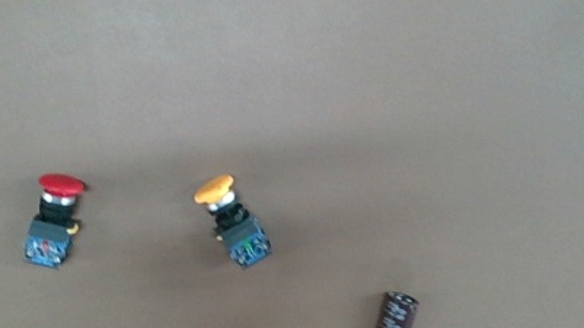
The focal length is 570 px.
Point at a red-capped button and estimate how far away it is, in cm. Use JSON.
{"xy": [61, 185], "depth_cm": 49.1}
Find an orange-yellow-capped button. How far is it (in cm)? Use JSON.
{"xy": [216, 187], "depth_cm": 49.6}
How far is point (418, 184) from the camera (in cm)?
53.6
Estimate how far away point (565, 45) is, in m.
0.521
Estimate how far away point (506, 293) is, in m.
0.562
